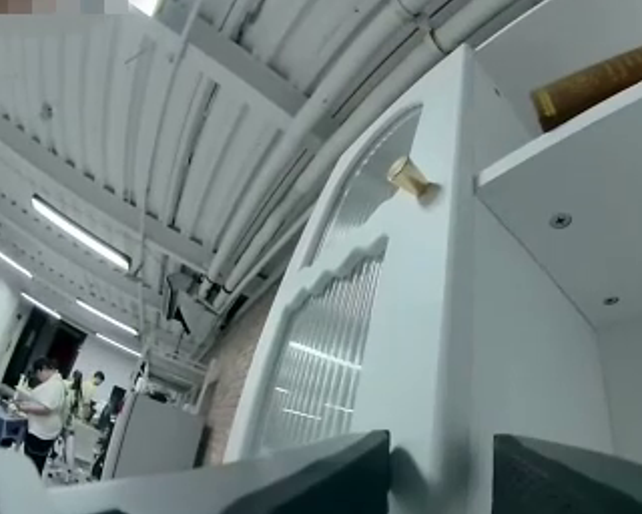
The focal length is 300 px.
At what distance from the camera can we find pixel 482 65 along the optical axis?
353 millimetres

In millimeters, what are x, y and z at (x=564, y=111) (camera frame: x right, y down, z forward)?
(126, -89, 126)

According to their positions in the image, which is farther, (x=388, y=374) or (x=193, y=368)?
(x=193, y=368)

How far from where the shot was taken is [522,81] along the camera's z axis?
1.116 ft

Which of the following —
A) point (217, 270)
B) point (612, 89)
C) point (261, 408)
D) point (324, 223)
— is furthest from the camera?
point (217, 270)

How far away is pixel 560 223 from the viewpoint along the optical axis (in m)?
0.159

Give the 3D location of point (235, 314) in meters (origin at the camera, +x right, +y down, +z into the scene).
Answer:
(-0.898, 0.572, 3.305)

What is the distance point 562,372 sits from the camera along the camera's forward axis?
0.151m

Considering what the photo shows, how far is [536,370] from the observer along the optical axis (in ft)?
0.440

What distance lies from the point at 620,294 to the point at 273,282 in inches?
88.98

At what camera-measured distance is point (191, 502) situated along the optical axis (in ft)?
0.173

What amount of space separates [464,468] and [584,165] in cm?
17.2

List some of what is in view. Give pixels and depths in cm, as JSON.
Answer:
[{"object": "knob", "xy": [406, 183], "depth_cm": 19.1}]

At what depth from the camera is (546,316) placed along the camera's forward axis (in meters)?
0.167

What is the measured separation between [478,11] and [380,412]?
107.1 cm

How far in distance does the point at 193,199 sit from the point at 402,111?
2.419 metres

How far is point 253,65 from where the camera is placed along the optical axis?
147.7 cm

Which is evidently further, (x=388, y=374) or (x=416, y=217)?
(x=416, y=217)
